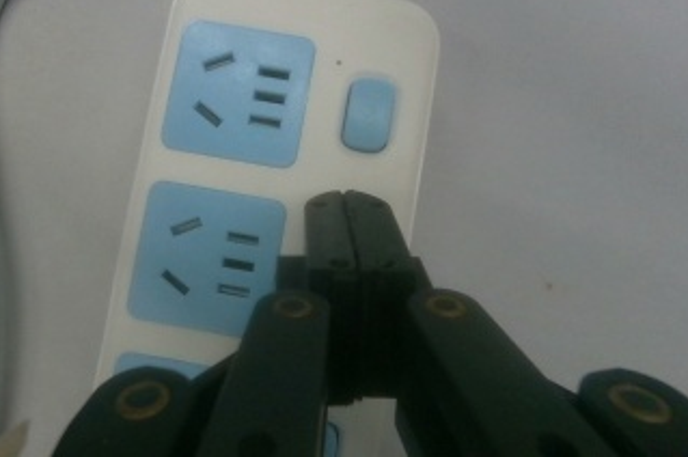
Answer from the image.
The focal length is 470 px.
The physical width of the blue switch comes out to 0.01 m.
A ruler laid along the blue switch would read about 0.02 m.
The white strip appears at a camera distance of 0.12 m.
